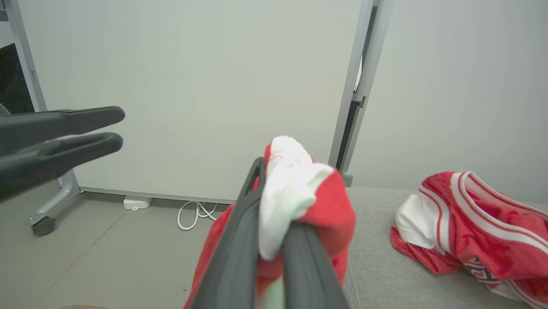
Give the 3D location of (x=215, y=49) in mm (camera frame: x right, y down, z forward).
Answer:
(-157, -288, 581)

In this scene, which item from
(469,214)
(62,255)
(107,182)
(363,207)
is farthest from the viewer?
(107,182)

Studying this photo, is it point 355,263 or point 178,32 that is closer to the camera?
point 355,263

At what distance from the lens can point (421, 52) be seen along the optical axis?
55.8cm

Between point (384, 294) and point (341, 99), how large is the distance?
51.4 cm

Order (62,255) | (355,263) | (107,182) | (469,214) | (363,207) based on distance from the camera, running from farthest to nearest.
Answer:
(107,182), (62,255), (363,207), (355,263), (469,214)

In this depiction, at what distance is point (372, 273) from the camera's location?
10.70 inches

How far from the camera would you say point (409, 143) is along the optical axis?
67.8 cm

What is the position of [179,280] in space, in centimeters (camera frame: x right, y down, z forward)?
(-26.3, 36.0, 58.7)

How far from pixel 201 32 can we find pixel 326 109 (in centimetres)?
41.4

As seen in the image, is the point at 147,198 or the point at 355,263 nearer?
the point at 355,263

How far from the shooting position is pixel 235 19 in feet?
1.801

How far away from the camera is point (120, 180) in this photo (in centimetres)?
77.8

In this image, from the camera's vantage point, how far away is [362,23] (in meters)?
0.543

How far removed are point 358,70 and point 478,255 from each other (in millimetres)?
530

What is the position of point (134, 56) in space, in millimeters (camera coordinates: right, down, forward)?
(-396, -280, 592)

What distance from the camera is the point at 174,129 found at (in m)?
0.686

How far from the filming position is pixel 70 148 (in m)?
0.130

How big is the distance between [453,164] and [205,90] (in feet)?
2.821

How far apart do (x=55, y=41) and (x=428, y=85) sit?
1101mm

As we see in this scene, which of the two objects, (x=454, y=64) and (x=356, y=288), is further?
(x=454, y=64)

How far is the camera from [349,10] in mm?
531

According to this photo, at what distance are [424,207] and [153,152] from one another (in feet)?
2.515
